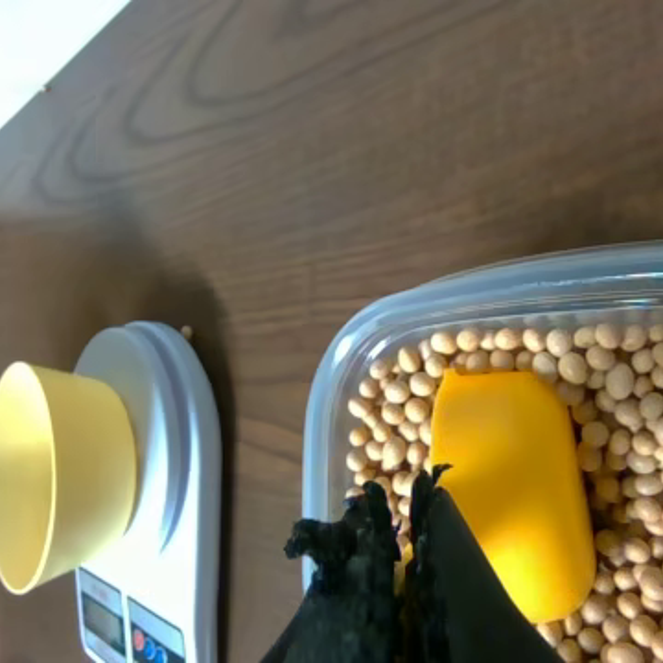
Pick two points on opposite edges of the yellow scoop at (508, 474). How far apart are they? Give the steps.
Actual size: about 5.8 cm
Edges: (488, 374), (538, 621)
Apparent size = sqrt((538 - 488)^2 + (621 - 374)^2) = 252 px
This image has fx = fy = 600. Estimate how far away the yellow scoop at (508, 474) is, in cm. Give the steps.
Distance = focal length * actual size / apparent size = 600 * 5.8 / 252 = 13.8 cm
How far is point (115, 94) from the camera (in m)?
0.470
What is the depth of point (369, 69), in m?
0.276
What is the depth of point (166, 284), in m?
0.390
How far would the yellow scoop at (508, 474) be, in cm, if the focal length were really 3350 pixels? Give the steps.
Distance = focal length * actual size / apparent size = 3350 * 5.8 / 252 = 77.1 cm
